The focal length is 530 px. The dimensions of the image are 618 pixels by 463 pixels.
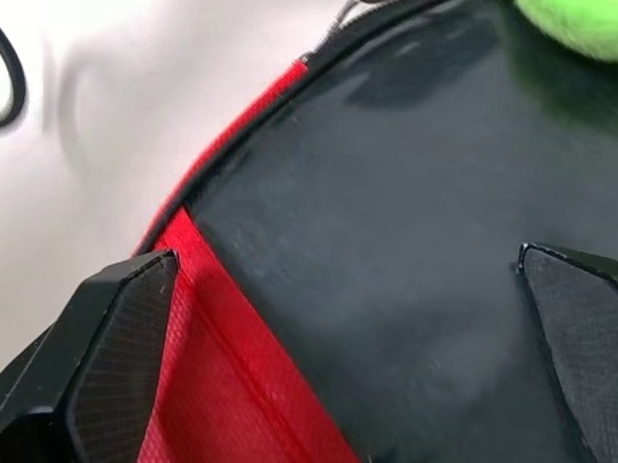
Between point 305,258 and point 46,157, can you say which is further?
point 46,157

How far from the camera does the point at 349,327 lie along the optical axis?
10.1 centimetres

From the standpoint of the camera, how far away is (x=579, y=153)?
113 millimetres

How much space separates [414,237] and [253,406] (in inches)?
1.79

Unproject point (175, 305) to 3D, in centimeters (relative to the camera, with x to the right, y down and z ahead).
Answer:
(-2.7, 1.5, 10.5)

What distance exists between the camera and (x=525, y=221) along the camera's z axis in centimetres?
10.7

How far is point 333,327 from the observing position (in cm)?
10.2

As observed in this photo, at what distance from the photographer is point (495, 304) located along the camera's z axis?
0.100 metres

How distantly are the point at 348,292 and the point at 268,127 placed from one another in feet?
0.145

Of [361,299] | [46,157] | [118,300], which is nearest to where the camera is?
[118,300]

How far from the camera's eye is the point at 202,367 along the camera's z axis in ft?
0.320

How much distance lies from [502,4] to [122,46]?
12.5 cm

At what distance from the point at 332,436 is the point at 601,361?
0.043 meters

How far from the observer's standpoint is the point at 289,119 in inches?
4.85

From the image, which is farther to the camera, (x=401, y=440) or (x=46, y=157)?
(x=46, y=157)

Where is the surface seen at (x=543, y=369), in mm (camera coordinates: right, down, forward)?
(42, 25, 95)

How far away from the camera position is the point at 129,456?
0.246 feet

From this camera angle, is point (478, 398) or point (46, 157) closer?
point (478, 398)

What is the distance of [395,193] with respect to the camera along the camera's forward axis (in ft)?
0.372

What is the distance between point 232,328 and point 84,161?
0.087m

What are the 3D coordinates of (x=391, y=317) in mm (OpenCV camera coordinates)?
(16, 16, 101)

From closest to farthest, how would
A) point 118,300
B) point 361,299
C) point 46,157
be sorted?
point 118,300 → point 361,299 → point 46,157
